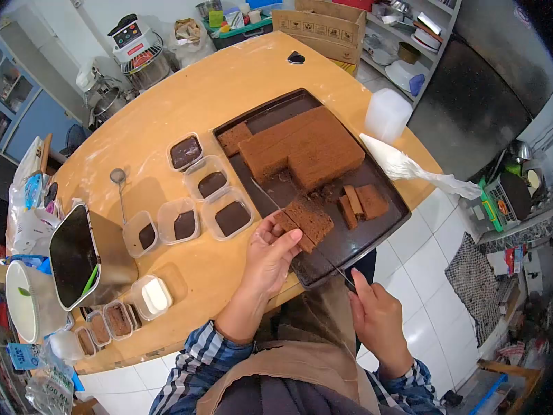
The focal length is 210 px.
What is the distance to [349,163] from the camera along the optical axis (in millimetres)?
341

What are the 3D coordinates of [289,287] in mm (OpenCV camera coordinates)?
(23, 133, 334)

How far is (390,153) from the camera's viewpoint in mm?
339

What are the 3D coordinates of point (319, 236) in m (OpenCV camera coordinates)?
(0.054, 0.037, 0.266)

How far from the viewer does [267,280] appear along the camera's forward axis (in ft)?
0.876

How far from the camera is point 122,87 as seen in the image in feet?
4.044

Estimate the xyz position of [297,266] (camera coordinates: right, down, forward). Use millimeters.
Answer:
(35, 95, 337)

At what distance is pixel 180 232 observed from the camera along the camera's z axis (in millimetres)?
380

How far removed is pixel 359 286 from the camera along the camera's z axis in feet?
0.860

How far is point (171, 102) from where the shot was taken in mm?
484

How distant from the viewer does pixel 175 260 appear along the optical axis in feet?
1.192

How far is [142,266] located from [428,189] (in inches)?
24.24

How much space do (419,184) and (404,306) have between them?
36.17 inches

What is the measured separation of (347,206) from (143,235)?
0.403 meters

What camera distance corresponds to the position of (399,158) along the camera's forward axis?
32.9cm
